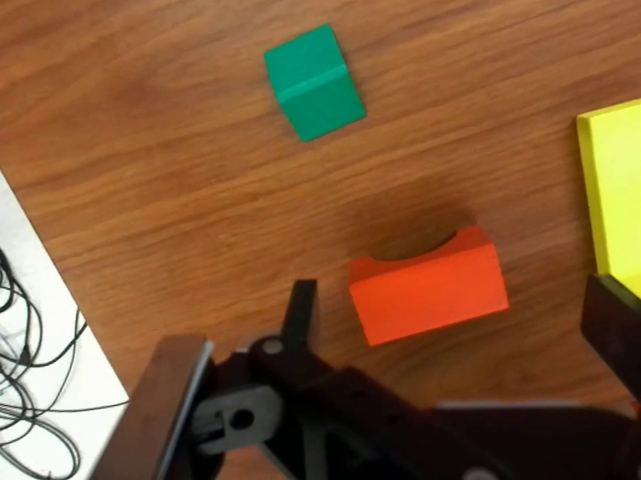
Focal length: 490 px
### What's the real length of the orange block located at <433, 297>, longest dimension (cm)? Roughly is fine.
6 centimetres

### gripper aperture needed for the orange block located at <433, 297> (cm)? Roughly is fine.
3 centimetres

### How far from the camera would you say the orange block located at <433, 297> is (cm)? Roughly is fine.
20 centimetres

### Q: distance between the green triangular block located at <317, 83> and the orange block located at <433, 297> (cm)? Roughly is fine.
10 centimetres

